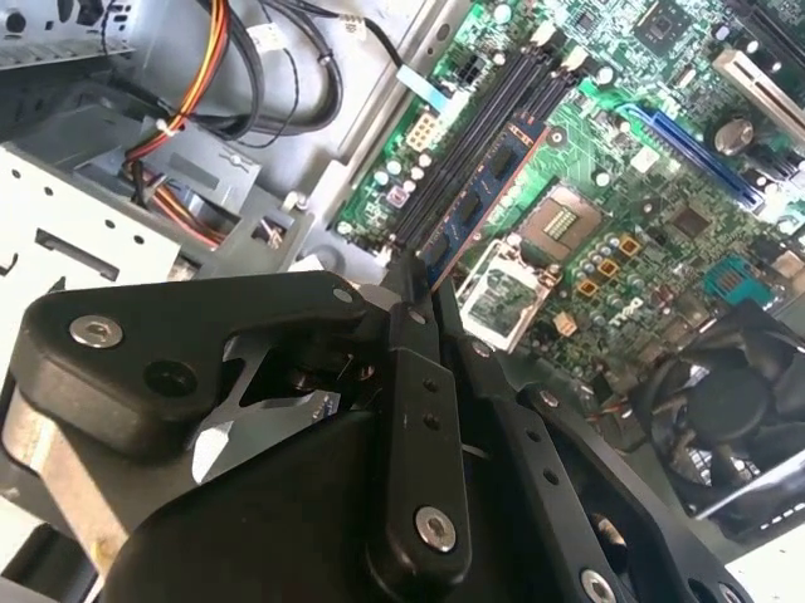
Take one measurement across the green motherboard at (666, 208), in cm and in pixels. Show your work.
Real size ≈ 24.7 cm
Endpoints: (441, 60), (788, 288)
Size in the image = √((788 - 441)² + (288 - 60)²) = 415 px
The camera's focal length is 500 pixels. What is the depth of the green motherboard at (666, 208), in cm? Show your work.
Depth = focal length × real size / size in the image = 500 × 24.7 / 415 = 29.8 cm
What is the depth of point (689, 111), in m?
0.275
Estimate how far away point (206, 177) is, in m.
0.261
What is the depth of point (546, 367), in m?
0.372
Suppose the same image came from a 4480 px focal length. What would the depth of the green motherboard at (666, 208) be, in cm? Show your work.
Depth = focal length × real size / size in the image = 4480 × 24.7 / 415 = 266.6 cm
